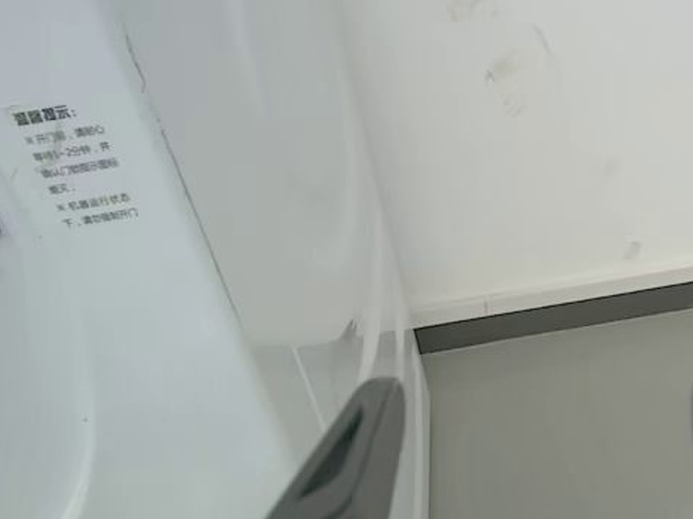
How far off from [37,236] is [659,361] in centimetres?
77.2

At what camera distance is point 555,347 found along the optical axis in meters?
0.98

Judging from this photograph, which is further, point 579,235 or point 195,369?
point 579,235

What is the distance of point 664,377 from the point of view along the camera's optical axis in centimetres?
85.4

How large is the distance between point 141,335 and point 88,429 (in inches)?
2.53

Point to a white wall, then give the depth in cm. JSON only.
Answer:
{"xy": [632, 55], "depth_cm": 84.0}

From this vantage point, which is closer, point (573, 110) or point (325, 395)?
point (325, 395)

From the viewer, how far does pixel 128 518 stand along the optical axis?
0.41 m

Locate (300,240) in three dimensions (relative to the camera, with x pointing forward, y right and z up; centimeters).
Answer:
(48.3, -2.7, 1.1)

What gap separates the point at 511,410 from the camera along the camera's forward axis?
0.89m

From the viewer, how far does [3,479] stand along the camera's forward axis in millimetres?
429

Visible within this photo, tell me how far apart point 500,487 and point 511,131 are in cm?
43.0

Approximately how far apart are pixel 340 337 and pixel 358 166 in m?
0.28

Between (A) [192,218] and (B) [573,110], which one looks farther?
(B) [573,110]

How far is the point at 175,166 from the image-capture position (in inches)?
12.69

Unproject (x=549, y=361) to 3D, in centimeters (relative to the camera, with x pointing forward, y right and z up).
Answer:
(96.2, 27.0, -13.4)

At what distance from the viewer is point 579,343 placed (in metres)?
0.97

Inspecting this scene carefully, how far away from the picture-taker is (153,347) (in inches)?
14.01
